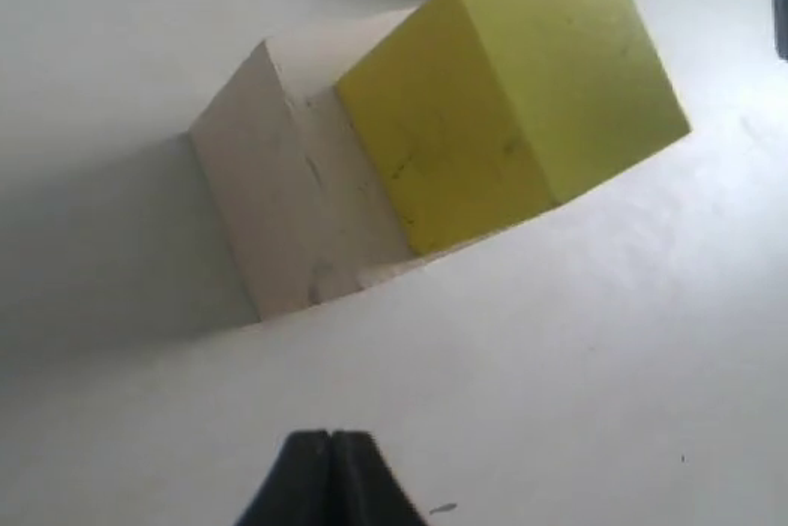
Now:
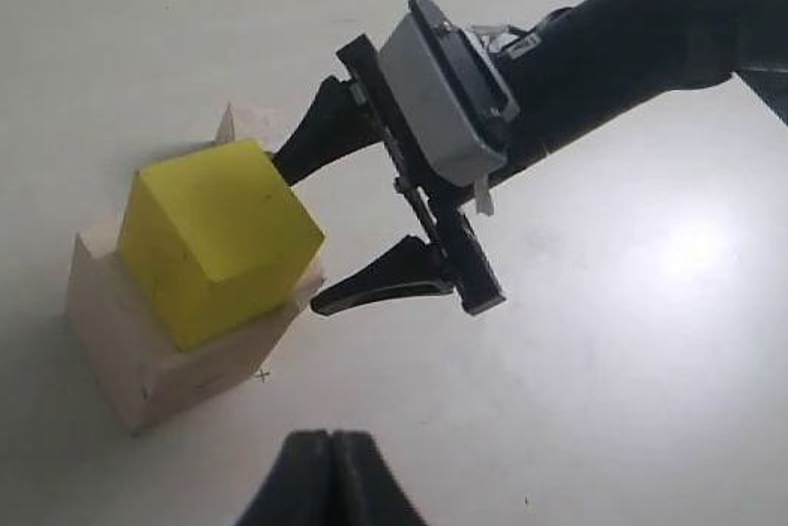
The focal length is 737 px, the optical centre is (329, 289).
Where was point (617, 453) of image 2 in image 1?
[781, 412]
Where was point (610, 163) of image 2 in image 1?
out of view
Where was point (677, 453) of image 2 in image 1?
out of view
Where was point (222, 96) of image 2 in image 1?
out of view
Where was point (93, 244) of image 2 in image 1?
[287, 64]
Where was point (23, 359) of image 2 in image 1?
[128, 191]
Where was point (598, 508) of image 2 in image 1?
[750, 475]
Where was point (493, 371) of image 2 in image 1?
[677, 294]
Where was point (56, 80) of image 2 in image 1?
out of view
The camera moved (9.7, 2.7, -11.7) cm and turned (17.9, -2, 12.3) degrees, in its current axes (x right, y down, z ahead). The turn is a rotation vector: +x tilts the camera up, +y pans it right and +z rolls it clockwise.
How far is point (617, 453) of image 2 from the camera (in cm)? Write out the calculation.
In image 1: (781, 412)
Lens distortion: small
Without the rotation = (781, 412) rotated by (-17.9, 2, -12.3) degrees = (903, 555)
Shift in x = 903 − 617 = 286 px
Pixels from centre = 903 − 329 = 574 px
Depth = (focal length × move right − pixels from centre × move ahead) ÷ shift = (737 × 9.7 − 574 × (-11.7)) ÷ 286 = (7148.9 − (-6715.8)) ÷ 286 = 13864.7 ÷ 286 = 48.5 cm
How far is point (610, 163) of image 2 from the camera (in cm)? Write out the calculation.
In image 1: out of view, so can't triangulate
Estimated depth ≈ 65.5 cm
